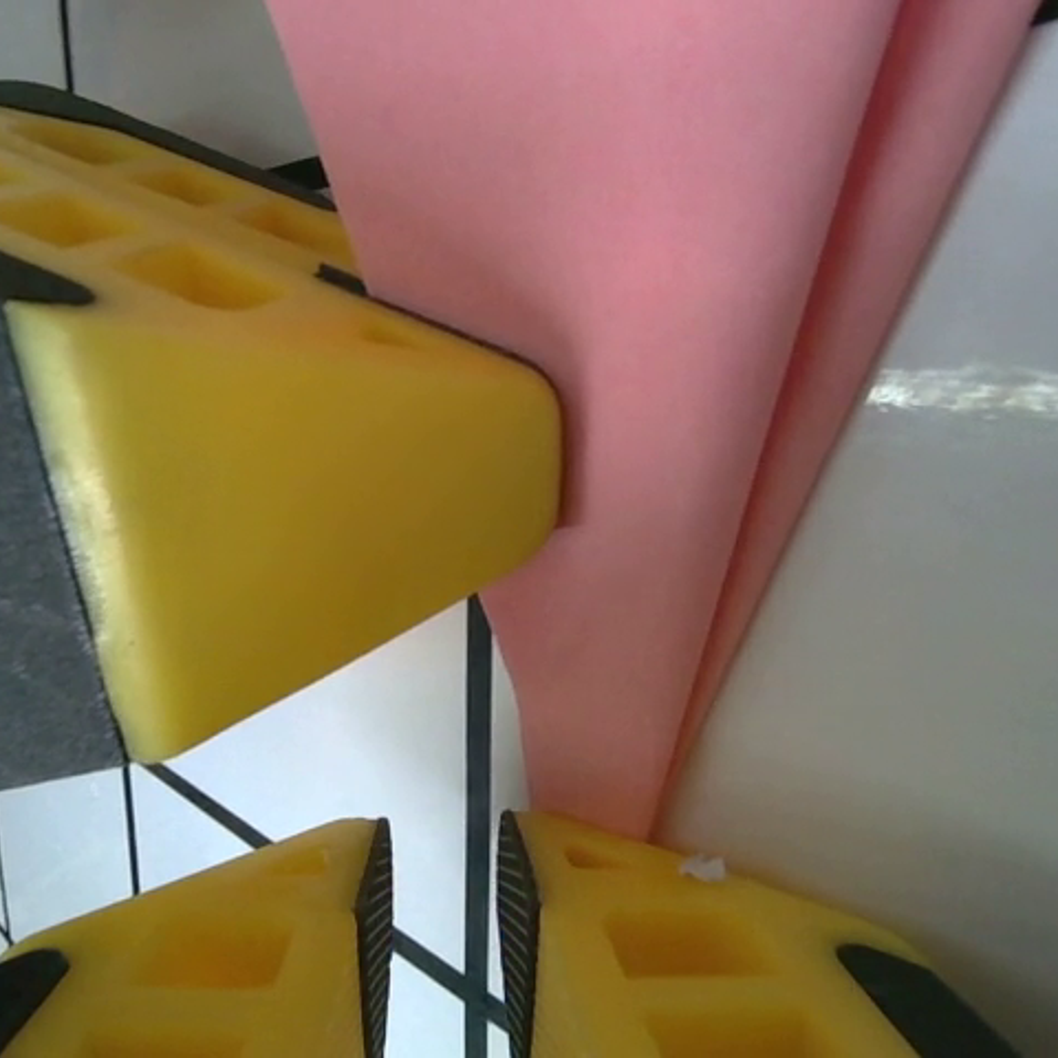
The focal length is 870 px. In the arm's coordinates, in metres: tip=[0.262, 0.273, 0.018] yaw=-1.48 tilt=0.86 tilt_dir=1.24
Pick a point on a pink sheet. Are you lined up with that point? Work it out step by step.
Pink sheet: at (598, 186)
Going straight down, the gripper lands at: (509, 829)
Offset right in the picture ≈ 0.023 m
Offset up in the picture ≈ 0.064 m
Picture right, in the arm's axes = (cos(yaw), sin(yaw)) = (cos(-1.48), sin(-1.48)) = (0.091, -0.996)
Picture up, in the arm's axes = (-sin(yaw), cos(yaw)) = (0.996, 0.091)
Move = offset right * picture right + offset up * picture up = 0.023 * (0.091, -0.996) + 0.064 * (0.996, 0.091) = (0.066, -0.017) m
New position = tip + move = (0.262, 0.273) + (0.066, -0.017) = (0.328, 0.256) m
Length of the move = sqrt(0.066^2 + (-0.017)^2) = 0.068 m
Lined up (within 0.02 m)? 0.068 >= 0.02, so no
